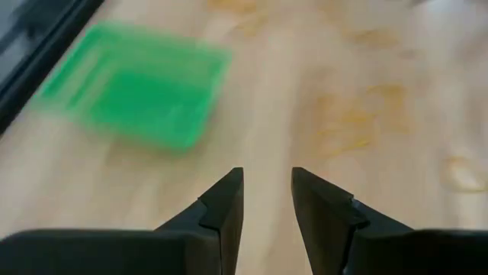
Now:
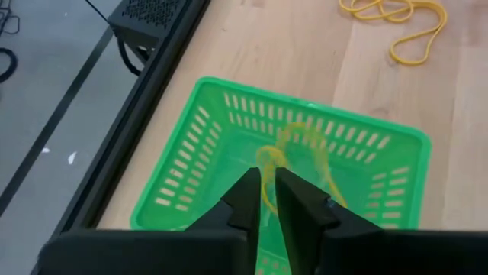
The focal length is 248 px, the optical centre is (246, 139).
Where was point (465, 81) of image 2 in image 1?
[272, 47]
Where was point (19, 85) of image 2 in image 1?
out of view
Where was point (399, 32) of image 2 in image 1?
[241, 19]
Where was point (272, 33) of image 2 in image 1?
[160, 12]
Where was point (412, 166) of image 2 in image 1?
[220, 69]
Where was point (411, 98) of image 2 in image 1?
[242, 54]
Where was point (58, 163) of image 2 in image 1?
out of view
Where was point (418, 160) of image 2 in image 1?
[221, 65]
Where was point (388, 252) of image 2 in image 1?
on the gripper
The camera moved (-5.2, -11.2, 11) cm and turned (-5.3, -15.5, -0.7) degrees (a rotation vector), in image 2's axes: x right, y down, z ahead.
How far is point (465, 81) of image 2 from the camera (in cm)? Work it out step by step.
Same point in image 1: (272, 47)
Lens distortion: small
Corrected for the turn = (272, 47) rotated by (5.3, 15.5, 0.7) degrees = (348, 13)
Disparity in x = 348 - 465 = -117 px
Pixels from centre = 348 - 246 = 102 px
Depth = (focal length * move right - pixels from centre * move ahead) / disparity = (248 * (-5.2) - 102 * 11) / (-117) = (-1289.6 - 1122) / (-117) = -2411.6 / (-117) = 20.6 cm
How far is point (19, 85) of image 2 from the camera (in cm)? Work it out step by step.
Same point in image 1: out of view, so can't triangulate
Estimated depth ~ 144.0 cm
